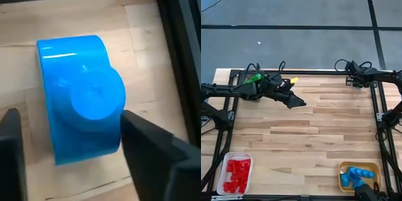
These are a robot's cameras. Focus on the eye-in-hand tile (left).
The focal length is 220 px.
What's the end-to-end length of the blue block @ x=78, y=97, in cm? Approx. 5.8 centimetres
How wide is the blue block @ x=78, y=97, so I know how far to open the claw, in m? Approx. 0.032 metres
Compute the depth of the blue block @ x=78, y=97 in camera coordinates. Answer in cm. Approx. 8.0 centimetres
